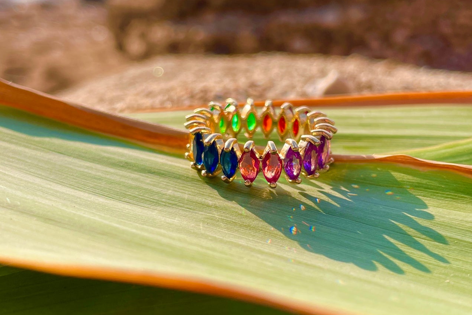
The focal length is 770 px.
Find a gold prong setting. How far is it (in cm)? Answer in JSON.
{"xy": [245, 157], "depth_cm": 11.1}
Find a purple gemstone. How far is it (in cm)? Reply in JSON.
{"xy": [310, 158], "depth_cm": 11.2}
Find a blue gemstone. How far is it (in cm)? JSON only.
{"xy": [197, 149], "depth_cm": 11.0}
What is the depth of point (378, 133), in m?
0.122
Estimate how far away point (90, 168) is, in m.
0.099
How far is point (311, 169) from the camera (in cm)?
11.2
